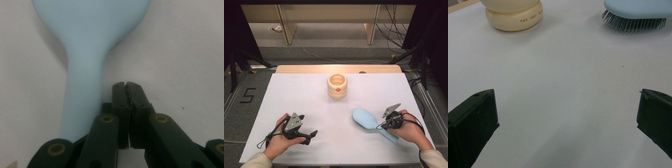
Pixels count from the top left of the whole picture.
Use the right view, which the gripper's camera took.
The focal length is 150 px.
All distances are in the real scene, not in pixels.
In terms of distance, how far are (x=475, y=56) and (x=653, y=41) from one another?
0.272 meters

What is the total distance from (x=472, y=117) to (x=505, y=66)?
0.484ft

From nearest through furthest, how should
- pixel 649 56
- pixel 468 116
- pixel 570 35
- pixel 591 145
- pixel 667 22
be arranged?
pixel 468 116, pixel 591 145, pixel 649 56, pixel 570 35, pixel 667 22

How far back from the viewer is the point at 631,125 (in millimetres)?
150

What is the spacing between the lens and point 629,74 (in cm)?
19.5

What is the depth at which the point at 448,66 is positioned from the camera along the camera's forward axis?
204 millimetres

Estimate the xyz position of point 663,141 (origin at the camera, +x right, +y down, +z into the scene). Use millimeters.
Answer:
(46, 26, 69)

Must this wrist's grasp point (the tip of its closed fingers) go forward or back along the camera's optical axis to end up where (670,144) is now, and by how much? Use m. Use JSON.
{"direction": "back", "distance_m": 0.047}

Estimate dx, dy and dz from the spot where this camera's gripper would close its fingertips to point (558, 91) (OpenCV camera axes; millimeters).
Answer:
(-9, 2, 64)

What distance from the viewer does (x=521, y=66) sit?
20.3cm

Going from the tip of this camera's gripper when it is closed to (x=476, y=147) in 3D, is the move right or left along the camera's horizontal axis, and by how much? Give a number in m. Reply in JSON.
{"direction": "left", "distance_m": 0.045}

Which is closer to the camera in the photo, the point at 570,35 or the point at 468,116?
the point at 468,116

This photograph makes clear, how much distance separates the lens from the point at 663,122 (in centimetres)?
6.7

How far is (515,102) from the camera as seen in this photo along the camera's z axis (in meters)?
0.167

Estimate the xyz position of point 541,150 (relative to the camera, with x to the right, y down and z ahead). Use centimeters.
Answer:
(-1.7, 5.9, 13.4)

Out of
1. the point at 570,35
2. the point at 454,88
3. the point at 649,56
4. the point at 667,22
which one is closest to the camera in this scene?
the point at 454,88

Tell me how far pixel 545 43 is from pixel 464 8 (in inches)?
9.17

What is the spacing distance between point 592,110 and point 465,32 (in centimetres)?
25.6

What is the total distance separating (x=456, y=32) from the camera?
26.2 cm

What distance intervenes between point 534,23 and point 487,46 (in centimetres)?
8.6

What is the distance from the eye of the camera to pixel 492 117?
0.273 feet

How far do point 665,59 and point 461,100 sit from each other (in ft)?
0.877

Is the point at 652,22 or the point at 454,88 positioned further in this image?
the point at 652,22

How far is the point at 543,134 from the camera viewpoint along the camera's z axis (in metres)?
0.143

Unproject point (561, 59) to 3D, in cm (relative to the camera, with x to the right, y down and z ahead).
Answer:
(0.2, -3.5, 21.3)

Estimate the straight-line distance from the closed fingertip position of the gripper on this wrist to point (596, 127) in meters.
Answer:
0.058

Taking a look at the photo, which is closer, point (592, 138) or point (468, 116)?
point (468, 116)
